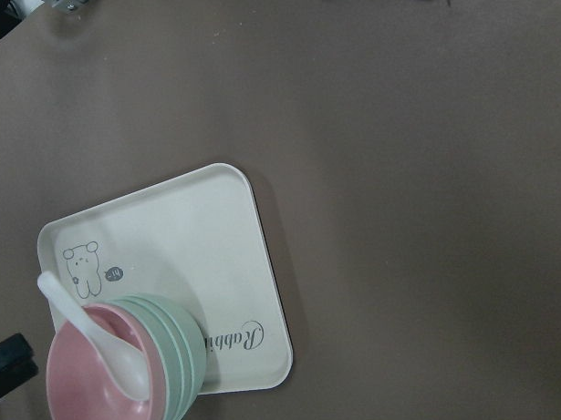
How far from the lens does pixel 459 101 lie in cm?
32.9

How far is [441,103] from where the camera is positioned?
334mm

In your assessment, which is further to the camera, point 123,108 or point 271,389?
point 123,108

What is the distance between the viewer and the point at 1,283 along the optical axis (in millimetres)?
569

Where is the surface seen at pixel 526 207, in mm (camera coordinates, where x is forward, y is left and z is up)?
(314, -183, 2)

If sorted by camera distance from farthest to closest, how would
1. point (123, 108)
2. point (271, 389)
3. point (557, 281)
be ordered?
point (123, 108) > point (271, 389) > point (557, 281)

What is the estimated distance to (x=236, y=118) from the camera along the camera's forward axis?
409 mm

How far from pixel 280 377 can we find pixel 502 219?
0.237m

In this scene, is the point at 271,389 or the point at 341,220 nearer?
the point at 341,220

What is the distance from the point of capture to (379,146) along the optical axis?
0.355 metres

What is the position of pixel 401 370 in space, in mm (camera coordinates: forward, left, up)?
(359, -103, -136)

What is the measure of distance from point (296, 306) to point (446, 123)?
0.206m

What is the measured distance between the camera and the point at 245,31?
1.309 feet

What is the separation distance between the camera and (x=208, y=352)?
435 mm

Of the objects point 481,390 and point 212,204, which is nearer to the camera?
point 481,390

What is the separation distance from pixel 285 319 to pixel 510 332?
7.38 inches

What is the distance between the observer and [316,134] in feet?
1.237

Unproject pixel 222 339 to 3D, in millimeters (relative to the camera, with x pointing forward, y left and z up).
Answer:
(427, 59, -131)

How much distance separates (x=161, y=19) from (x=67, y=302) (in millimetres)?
294

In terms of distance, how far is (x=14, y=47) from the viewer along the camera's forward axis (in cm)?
53.2

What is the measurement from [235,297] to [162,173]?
0.153 m

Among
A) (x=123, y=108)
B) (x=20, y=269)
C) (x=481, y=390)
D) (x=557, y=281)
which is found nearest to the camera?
(x=557, y=281)

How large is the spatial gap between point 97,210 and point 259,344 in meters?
0.241
